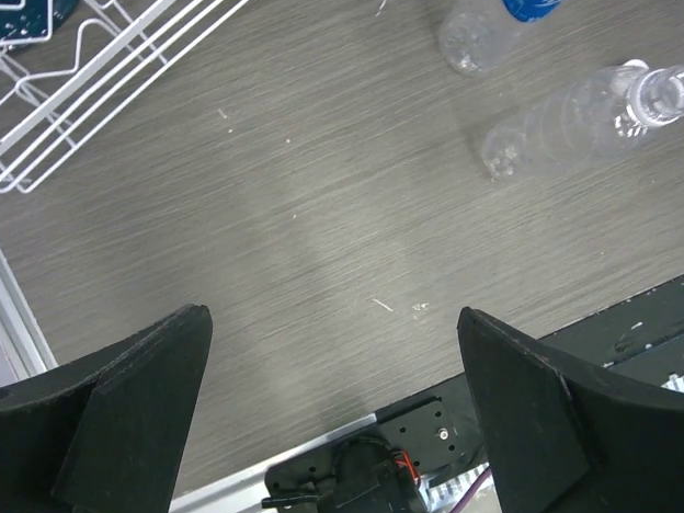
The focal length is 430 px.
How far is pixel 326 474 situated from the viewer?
435mm

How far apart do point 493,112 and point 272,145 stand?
225 mm

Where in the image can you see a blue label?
(528, 2)

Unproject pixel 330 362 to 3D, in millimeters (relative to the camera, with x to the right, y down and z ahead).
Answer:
(-12, 107, 438)

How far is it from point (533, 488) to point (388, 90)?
1.288ft

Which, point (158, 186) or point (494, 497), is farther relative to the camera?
point (494, 497)

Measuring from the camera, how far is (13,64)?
36.8 centimetres

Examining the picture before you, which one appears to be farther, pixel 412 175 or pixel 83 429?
pixel 412 175

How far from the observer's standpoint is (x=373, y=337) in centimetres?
43.9

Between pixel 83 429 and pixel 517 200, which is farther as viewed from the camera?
pixel 517 200

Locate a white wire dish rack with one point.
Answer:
[112, 69]

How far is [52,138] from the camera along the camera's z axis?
0.397 metres

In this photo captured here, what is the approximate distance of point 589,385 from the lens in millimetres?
75

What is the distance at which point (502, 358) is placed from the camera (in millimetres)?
110

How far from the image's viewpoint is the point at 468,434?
447 mm

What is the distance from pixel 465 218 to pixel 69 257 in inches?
15.37

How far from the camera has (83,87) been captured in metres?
0.392

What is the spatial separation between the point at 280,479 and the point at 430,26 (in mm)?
477

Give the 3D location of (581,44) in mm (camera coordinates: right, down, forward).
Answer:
(245, -217, 435)
